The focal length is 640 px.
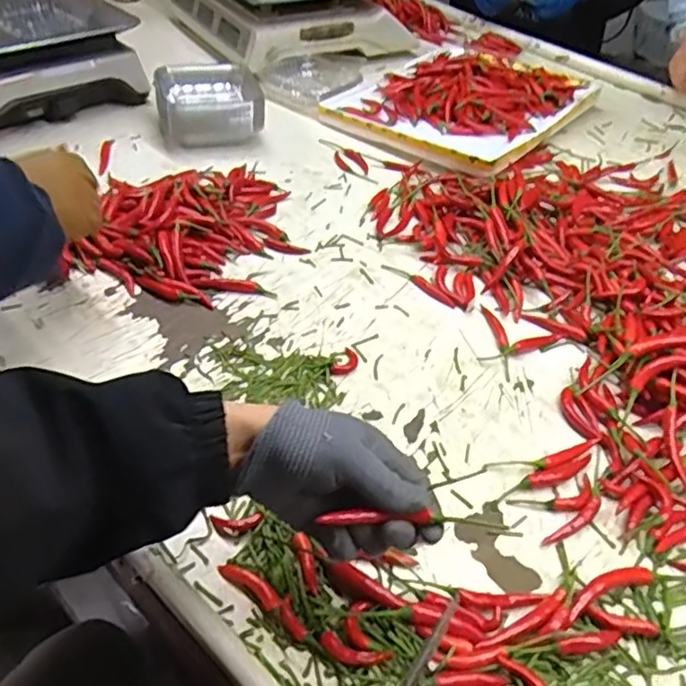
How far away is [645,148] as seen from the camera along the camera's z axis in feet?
3.410

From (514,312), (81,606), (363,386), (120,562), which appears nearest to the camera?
(120,562)

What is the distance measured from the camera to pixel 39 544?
33.1cm

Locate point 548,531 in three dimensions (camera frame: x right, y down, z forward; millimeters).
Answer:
(160, 147, 503)

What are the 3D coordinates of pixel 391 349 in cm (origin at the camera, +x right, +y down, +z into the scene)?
(4.8, 0.7, 63.8)

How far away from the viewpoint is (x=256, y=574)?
17.72 inches

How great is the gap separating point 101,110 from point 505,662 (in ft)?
2.902

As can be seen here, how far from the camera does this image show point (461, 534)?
0.493 metres

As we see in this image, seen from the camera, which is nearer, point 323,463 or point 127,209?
point 323,463

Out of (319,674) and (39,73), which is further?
(39,73)

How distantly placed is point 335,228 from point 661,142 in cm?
63.6

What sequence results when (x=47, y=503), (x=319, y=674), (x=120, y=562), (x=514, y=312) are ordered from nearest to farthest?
(x=47, y=503)
(x=319, y=674)
(x=120, y=562)
(x=514, y=312)

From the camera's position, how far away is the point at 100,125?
0.944 meters

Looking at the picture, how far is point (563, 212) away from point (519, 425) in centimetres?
35.3

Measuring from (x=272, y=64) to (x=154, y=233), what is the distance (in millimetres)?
546

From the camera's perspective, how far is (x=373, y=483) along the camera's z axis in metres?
0.369

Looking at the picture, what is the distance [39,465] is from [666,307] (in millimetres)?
607

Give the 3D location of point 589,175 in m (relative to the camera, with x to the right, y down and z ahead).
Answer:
(0.350, -0.238, 0.916)

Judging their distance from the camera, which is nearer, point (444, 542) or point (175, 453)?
point (175, 453)

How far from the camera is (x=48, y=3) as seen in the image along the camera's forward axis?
0.985 m

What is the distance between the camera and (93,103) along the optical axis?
939 mm

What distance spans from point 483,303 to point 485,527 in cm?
27.9

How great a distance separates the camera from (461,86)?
39.76 inches
